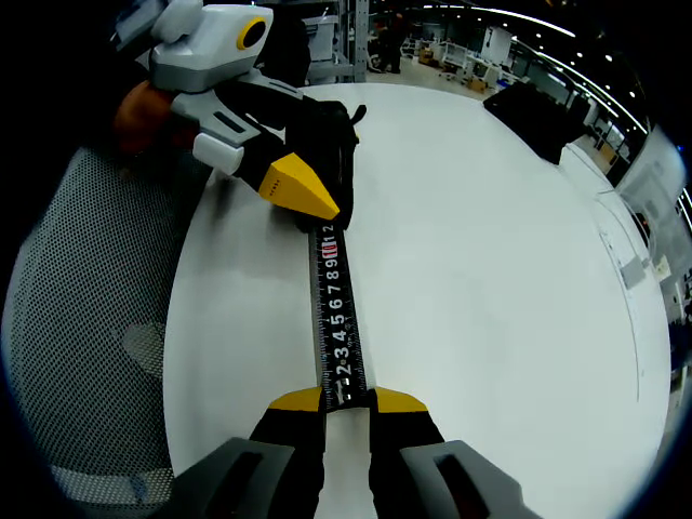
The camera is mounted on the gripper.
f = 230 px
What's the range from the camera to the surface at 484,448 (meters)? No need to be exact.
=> 0.10m
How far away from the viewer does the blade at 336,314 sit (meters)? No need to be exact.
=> 0.12m
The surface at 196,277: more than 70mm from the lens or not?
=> yes
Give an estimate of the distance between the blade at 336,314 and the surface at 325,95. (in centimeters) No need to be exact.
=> 42cm
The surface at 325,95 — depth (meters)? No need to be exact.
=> 0.33m
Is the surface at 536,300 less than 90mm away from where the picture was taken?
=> no
